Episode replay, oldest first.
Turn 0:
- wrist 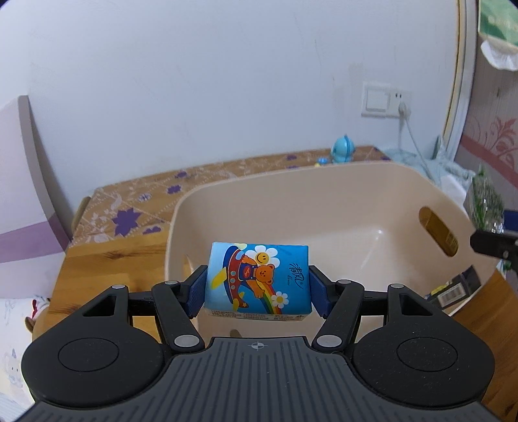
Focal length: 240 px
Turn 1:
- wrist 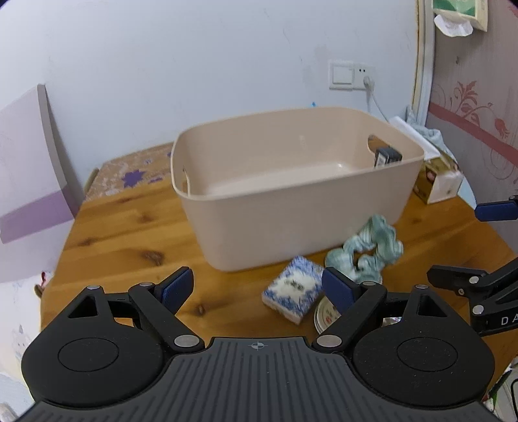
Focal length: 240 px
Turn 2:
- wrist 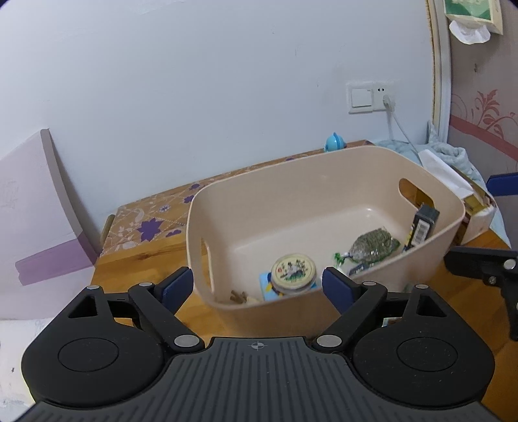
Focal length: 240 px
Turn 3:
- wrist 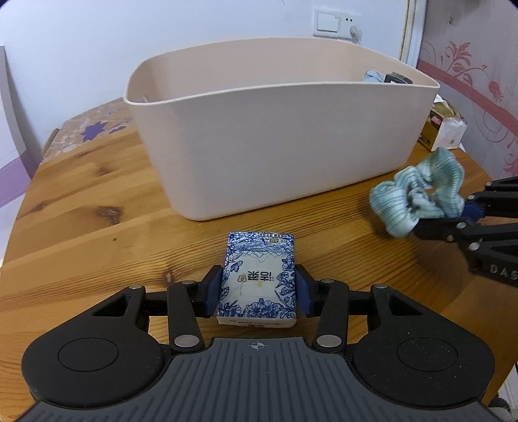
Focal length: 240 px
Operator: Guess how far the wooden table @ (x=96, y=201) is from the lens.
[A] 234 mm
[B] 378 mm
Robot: A
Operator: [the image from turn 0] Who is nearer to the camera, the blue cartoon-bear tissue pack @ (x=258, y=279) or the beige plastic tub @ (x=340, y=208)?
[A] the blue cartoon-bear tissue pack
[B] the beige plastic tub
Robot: A
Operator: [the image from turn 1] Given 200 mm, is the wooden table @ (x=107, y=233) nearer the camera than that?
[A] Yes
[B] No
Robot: B
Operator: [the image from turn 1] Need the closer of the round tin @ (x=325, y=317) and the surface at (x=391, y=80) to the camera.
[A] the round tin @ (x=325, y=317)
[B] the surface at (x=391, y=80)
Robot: A
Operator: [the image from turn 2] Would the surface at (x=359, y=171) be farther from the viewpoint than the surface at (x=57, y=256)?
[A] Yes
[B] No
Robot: B
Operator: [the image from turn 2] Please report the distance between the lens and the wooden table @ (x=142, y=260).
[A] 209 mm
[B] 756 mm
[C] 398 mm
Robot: C
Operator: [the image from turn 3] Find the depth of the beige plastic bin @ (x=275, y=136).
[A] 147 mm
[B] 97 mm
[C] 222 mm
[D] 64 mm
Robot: A
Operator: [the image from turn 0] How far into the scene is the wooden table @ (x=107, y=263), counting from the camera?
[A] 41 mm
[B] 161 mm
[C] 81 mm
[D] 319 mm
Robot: D
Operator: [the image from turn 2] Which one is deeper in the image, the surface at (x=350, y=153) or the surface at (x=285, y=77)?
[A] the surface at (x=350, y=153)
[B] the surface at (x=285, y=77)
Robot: B
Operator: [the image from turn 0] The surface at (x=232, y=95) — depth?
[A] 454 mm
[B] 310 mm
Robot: A
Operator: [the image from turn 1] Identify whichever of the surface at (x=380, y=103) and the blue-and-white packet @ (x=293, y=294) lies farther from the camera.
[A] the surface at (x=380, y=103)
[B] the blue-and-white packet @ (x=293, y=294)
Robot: A
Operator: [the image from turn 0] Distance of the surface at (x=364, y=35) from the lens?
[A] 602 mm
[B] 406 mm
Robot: B
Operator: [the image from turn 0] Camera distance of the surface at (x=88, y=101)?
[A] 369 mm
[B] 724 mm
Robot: A
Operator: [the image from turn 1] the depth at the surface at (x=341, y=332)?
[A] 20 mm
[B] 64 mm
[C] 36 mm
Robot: B
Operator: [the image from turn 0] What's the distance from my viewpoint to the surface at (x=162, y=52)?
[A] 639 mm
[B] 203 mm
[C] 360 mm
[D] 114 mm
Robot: C
